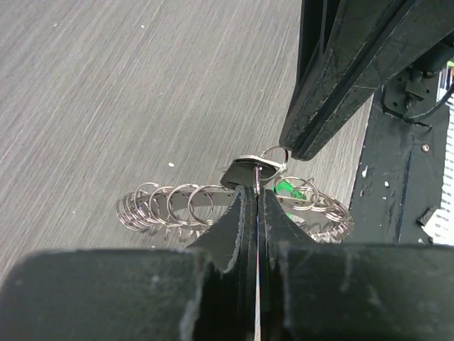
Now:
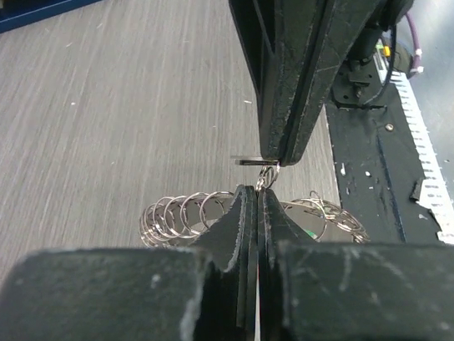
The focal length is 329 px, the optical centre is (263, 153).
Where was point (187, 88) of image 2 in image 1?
[248, 45]
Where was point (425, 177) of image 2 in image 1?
[439, 207]
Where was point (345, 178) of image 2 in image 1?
[364, 180]
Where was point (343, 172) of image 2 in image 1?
[364, 174]
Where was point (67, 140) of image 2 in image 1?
[128, 59]
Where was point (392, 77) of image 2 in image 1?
[450, 99]
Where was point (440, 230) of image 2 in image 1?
hidden
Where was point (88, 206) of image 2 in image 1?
[130, 125]
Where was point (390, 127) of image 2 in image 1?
[426, 148]
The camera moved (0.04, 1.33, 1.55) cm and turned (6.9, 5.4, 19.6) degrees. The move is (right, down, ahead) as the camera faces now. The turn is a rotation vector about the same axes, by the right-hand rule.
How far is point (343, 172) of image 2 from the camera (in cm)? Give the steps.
Same point in image 1: (364, 174)
Lens distortion: small
Corrected for the turn = (364, 174) rotated by (-6.9, -5.4, -19.6) degrees = (340, 183)
Parallax in y = 183 - 172 = 11 px
Pixels from centre = 183 - 153 = 30 px
Depth = (focal length * move down - pixels from centre * move ahead) / parallax = (329 * 1.33 - 30 * 1.55) / 11 = (437.57 - 46.5) / 11 = 391.07 / 11 = 35.6 cm
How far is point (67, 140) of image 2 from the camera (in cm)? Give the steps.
Same point in image 1: (128, 59)
Lens distortion: small
Corrected for the turn = (128, 59) rotated by (-6.9, -5.4, -19.6) degrees = (76, 153)
Parallax in y = 153 - 140 = 13 px
Pixels from centre = 153 - 153 = 0 px
Depth = (focal length * move down - pixels from centre * move ahead) / parallax = (329 * 1.33 - 0 * 1.55) / 13 = (437.57 - 0) / 13 = 437.57 / 13 = 33.7 cm
